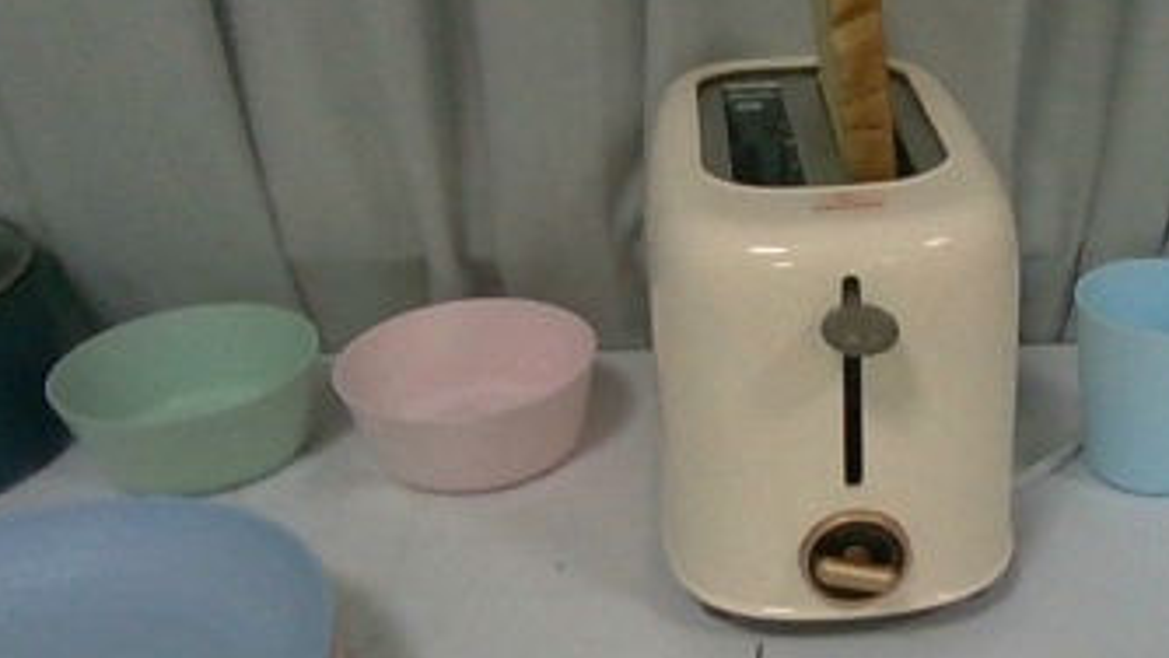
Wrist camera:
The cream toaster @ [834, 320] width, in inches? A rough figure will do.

Close to 5 inches.

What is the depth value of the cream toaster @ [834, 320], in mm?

Estimated at 442 millimetres.

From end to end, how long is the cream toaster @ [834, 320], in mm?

182 millimetres, roughly.

